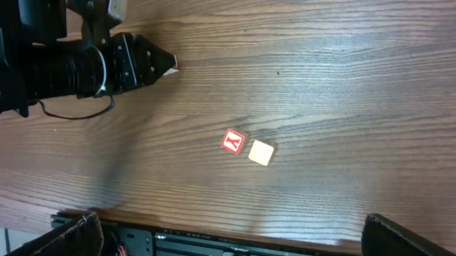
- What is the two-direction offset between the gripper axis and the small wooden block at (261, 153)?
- 43mm to the right, 126mm down
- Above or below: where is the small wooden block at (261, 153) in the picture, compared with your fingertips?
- Above
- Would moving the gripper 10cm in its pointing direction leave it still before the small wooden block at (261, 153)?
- Yep
